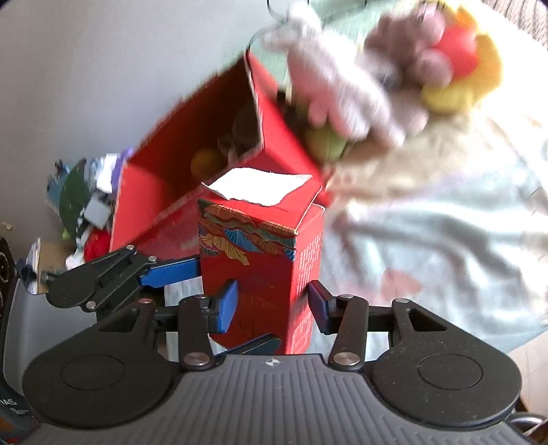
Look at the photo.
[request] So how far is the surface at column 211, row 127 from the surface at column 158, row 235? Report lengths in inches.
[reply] 8.0
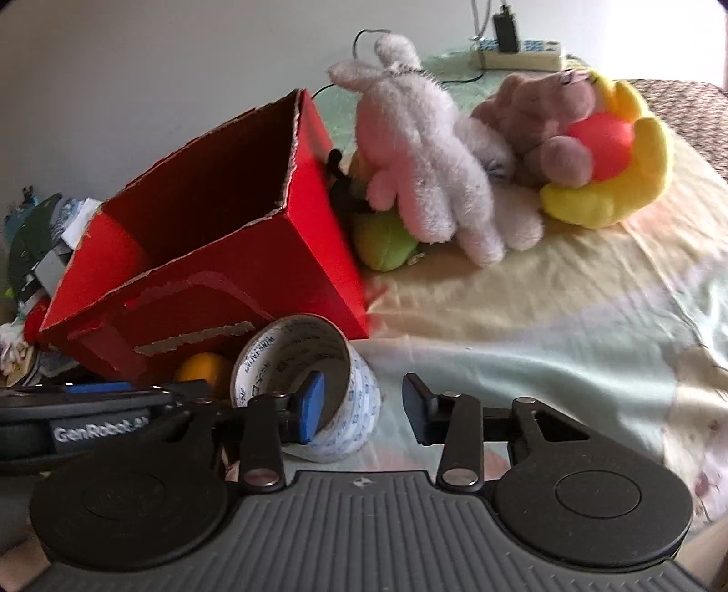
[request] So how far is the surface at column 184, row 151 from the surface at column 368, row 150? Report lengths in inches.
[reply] 7.7
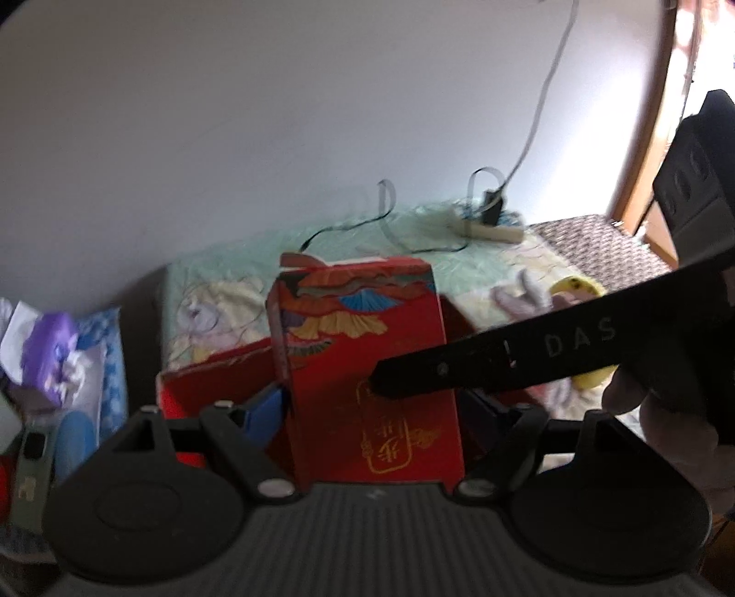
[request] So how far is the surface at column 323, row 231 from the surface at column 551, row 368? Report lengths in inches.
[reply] 24.5
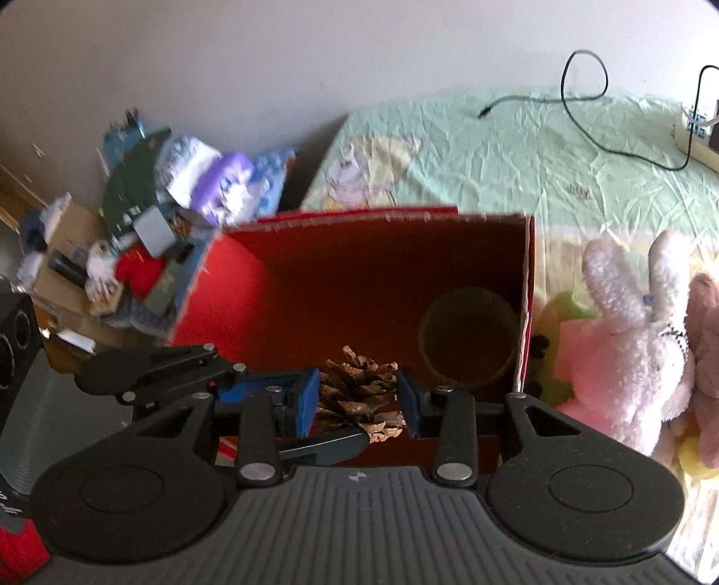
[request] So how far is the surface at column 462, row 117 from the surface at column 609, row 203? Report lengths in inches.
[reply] 10.2
